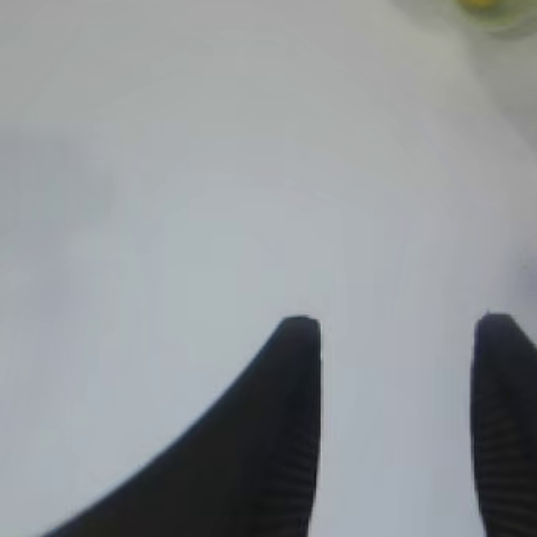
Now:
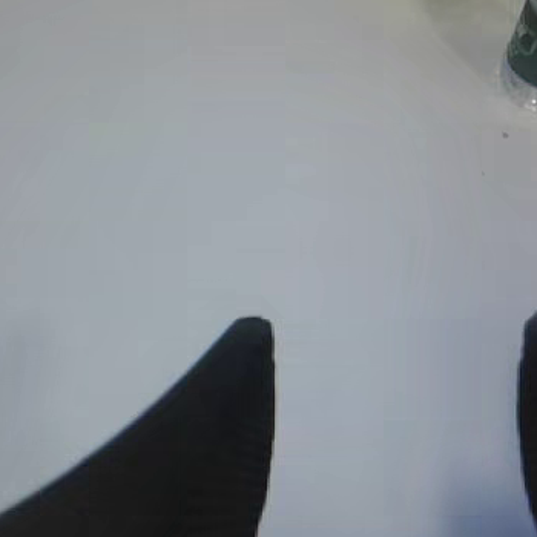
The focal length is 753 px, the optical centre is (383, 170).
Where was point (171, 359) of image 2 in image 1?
hidden
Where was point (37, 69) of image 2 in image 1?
[54, 154]
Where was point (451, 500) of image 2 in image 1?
out of view
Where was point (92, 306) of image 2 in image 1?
[117, 432]
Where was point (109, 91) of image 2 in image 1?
[129, 178]
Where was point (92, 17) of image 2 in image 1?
[109, 87]
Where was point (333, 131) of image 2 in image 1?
[365, 219]
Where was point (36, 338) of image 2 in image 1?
[63, 468]
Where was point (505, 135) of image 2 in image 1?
out of view
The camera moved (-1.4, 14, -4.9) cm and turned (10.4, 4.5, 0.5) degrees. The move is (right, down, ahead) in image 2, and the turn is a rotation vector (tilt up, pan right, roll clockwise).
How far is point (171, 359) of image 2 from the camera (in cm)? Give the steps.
In image 1: hidden, so can't triangulate
Estimated depth ~ 40.8 cm
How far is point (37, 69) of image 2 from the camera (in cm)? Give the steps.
In image 1: (54, 154)
Lens distortion: small
Without the rotation = (54, 154) rotated by (-10.4, -4.5, -0.5) degrees = (-24, 297)
Disparity in y = 297 - 69 = 228 px
Pixels from centre = 297 - 170 = 127 px
Depth = (focal length * move down - pixels from centre * move ahead) / disparity = (753 * 14 - 127 * (-4.9)) / 228 = (10542 - (-622.3)) / 228 = 11164.3 / 228 = 49.0 cm
